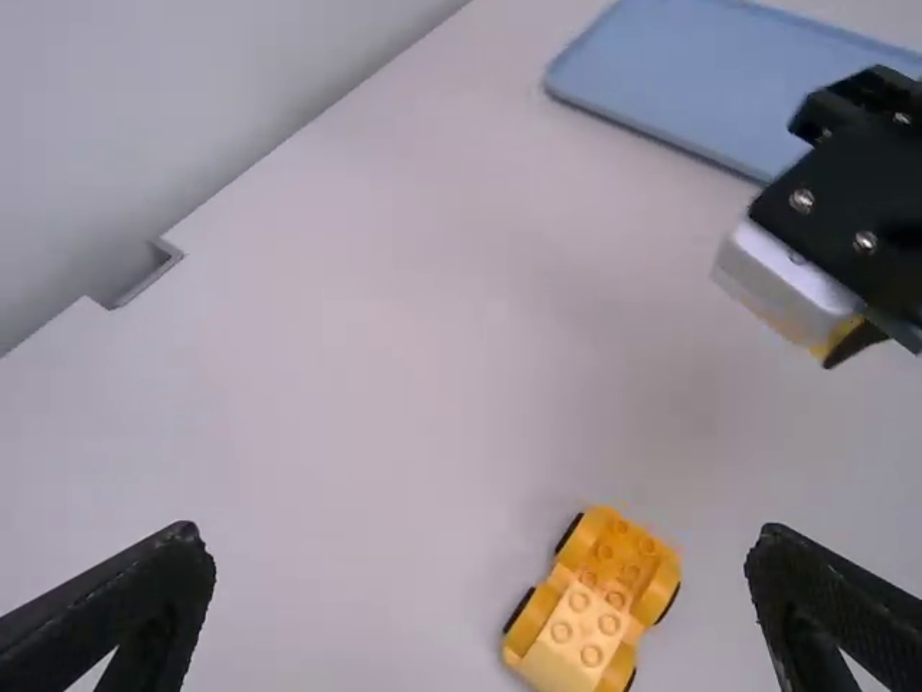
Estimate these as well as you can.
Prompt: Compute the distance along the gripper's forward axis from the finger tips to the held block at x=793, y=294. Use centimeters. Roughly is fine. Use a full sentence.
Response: Along the gripper's pointing direction, the held block at x=793, y=294 lies ahead of the fingertips by 8 centimeters.

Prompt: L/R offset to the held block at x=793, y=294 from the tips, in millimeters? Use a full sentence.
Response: Seen from the wrist camera, the held block at x=793, y=294 is offset from the fingertips by 90 millimeters to the right.

